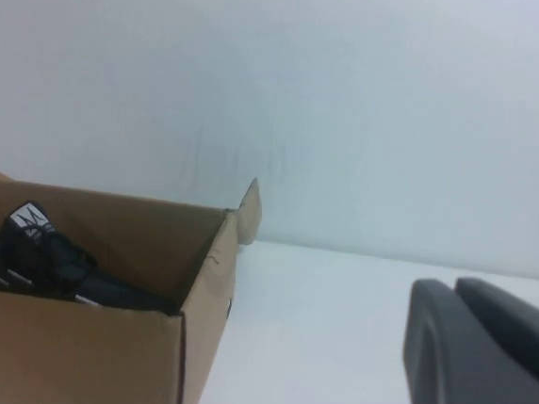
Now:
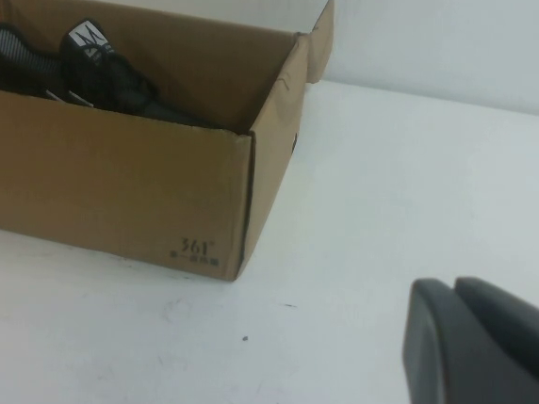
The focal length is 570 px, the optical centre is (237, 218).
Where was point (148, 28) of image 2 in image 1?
[88, 207]
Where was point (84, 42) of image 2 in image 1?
[25, 223]
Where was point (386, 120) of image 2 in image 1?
[316, 277]
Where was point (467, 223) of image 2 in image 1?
[396, 381]
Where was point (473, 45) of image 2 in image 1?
[386, 209]
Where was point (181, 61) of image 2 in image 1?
[119, 235]
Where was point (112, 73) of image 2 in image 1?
[51, 251]
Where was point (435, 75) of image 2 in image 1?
[356, 235]
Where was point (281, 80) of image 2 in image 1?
[210, 257]
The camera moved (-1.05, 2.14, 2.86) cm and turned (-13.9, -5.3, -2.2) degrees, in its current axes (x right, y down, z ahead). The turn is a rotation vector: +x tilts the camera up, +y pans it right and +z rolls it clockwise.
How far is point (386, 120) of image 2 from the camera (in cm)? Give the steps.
In image 1: (316, 277)
Lens distortion: small
With the camera's turn undone = (316, 277) rotated by (13.9, 5.3, 2.2) degrees = (372, 142)
Shift in y = 142 - 120 = 22 px
Pixels from centre = 142 - 218 = -76 px
Depth = (focal length * move down - pixels from centre * move ahead) / shift = (570 * 2.14 - (-76) * 2.86) / 22 = (1219.8 - (-217.36)) / 22 = 1437.16 / 22 = 65.3 cm
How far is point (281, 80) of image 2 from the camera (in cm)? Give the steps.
In image 1: (210, 257)
Lens distortion: small
With the camera's turn undone = (210, 257) rotated by (13.9, 5.3, 2.2) degrees = (264, 118)
Shift in y = 118 - 80 = 38 px
Pixels from centre = 118 - 218 = -100 px
Depth = (focal length * move down - pixels from centre * move ahead) / shift = (570 * 2.14 - (-100) * 2.86) / 38 = (1219.8 - (-286)) / 38 = 1505.8 / 38 = 39.6 cm
